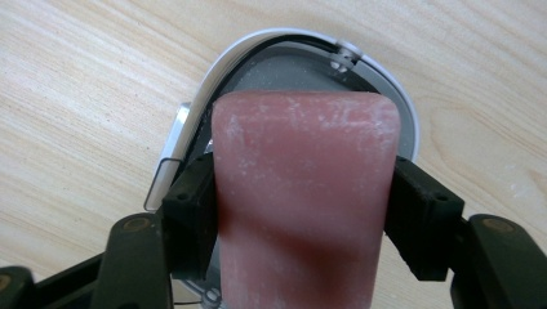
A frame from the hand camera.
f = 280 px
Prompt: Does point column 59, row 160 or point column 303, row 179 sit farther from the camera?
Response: Probably point column 59, row 160.

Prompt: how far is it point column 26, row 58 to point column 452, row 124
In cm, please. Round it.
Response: About 23 centimetres apart.

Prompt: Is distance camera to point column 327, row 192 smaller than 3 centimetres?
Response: no

